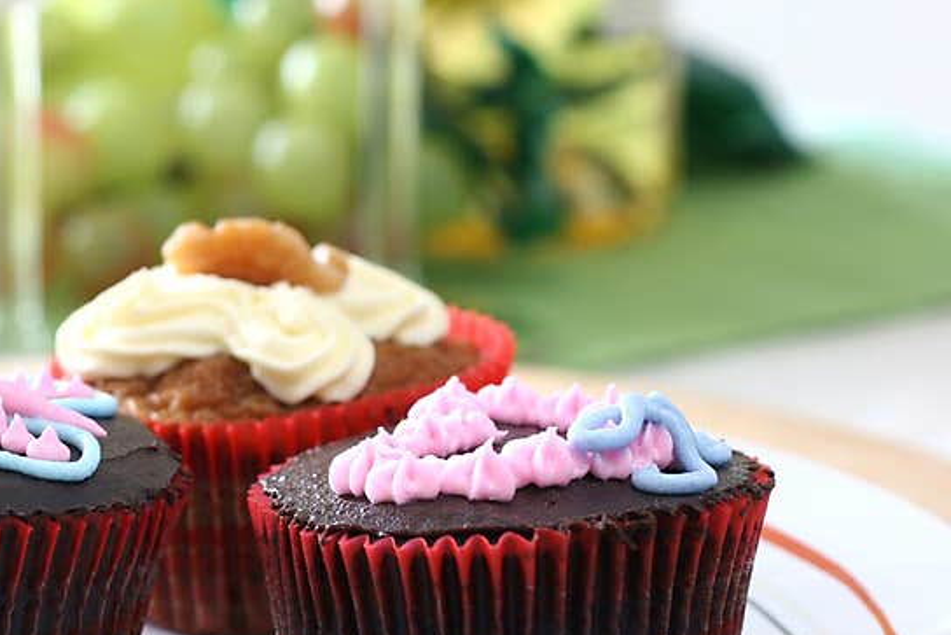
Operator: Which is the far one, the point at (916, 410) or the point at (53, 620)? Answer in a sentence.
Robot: The point at (916, 410) sits farther back.
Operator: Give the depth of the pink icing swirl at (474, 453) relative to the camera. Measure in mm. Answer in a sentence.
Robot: It's about 476 mm away.
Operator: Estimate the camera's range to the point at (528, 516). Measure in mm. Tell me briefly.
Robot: 466 mm, roughly.
